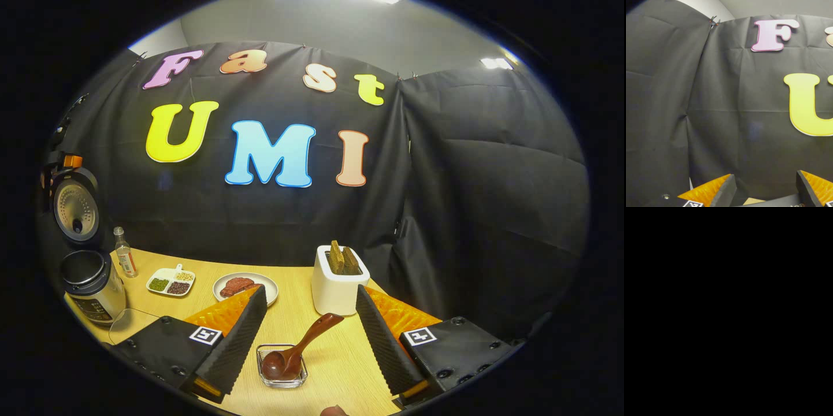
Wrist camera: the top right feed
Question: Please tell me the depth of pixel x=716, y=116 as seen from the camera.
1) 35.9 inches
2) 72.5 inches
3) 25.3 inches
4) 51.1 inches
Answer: 3)

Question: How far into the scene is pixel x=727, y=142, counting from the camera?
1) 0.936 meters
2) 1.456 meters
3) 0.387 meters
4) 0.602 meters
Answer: 4)

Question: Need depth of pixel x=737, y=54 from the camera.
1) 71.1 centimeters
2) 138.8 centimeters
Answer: 1)

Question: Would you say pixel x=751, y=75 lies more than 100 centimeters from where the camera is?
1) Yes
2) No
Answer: 2)

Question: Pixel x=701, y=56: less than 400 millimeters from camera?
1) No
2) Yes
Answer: 1)

